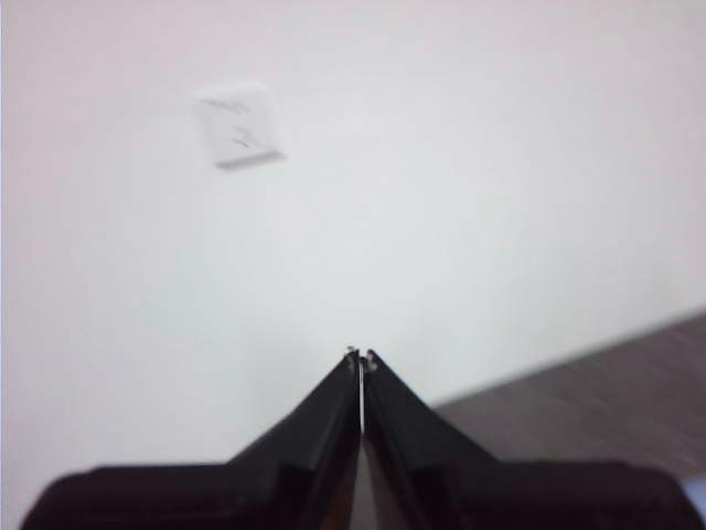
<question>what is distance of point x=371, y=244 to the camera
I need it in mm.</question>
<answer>It's roughly 777 millimetres from the lens.</answer>
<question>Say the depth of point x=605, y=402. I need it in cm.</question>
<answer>That's 81.3 centimetres.</answer>
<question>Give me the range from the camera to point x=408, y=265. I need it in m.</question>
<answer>Somewhere near 0.799 metres.</answer>
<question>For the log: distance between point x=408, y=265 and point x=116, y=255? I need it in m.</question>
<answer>Somewhere around 0.428 metres.</answer>
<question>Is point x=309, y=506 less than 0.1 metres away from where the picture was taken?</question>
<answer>yep</answer>
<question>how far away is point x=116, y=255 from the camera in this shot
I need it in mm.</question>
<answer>I'd say 700 millimetres.</answer>
